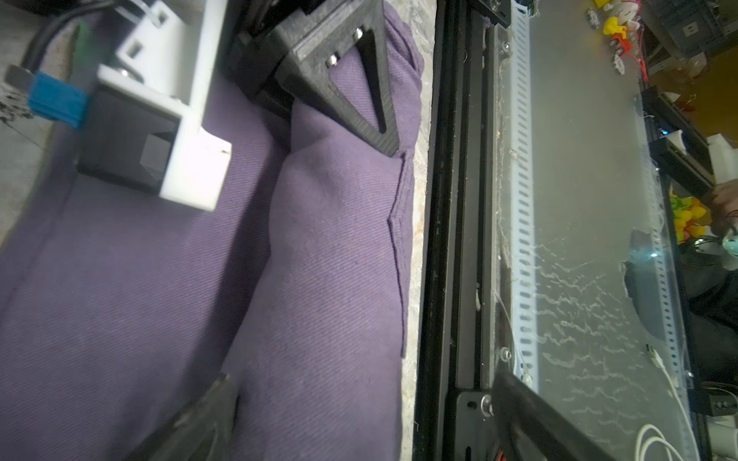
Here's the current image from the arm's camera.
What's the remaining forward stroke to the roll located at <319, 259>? 4.0 centimetres
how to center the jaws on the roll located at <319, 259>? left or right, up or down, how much Left: 2.2 centimetres; up: 2.4 centimetres
